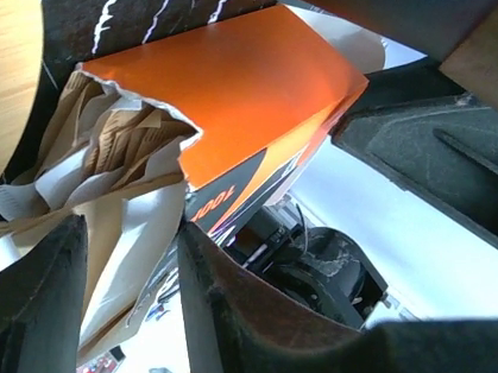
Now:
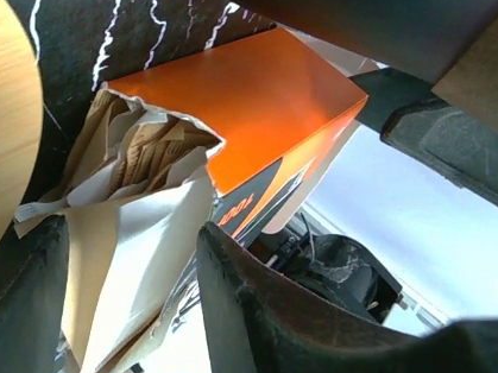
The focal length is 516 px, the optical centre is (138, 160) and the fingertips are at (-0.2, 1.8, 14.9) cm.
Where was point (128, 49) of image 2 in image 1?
[132, 12]
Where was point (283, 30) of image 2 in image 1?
[286, 8]
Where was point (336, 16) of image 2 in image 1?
out of view
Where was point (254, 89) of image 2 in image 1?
[246, 73]
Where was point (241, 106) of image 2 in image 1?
[226, 93]
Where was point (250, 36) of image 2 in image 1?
[253, 12]
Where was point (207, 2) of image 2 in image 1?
out of view
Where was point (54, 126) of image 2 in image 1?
[50, 84]
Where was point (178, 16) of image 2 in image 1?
out of view
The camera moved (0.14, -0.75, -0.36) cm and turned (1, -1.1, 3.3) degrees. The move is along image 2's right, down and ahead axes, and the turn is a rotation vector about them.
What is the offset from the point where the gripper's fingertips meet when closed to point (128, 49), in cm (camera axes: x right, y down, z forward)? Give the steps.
In image 1: (132, 12)
Lens distortion: small
Corrected for the turn = (132, 12) rotated by (-1, 1.1, -3.3) degrees = (134, 22)
Shift in y = 22 - 49 = -27 px
Pixels from centre = 22 - 160 = -138 px
Depth = (focal length · move down - pixels from centre · move ahead) / shift = (516 · (-0.75) - (-138) · (-0.36)) / (-27) = (-387 - 49.68) / (-27) = -436.68 / (-27) = 16.2 cm
Right of the camera = (x - centre x) · depth / focal length = (128 - 138) · 16.2 / 516 = -0.3 cm
Down from the camera = (y - centre y) · depth / focal length = (49 - 160) · 16.2 / 516 = -3.5 cm
Offset = (right, down, depth) - fingertips = (-0.3, -3.5, 16.2) - (-0.2, 1.8, 14.9) = (-0.1, -5.3, 1.3) cm
Between the fingers? no
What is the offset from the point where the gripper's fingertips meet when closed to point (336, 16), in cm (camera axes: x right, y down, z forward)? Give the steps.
In image 1: out of view, so can't triangulate
Depth ≈ 13.2 cm
Right of the camera = (x - centre x) · depth / focal length = (336 - 138) · 13.2 / 516 = 5.1 cm
Down from the camera = (y - centre y) · depth / focal length = (16 - 160) · 13.2 / 516 = -3.7 cm
Offset = (right, down, depth) - fingertips = (5.1, -3.7, 13.2) - (-0.2, 1.8, 14.9) = (5.3, -5.5, -1.7) cm
Between the fingers? no
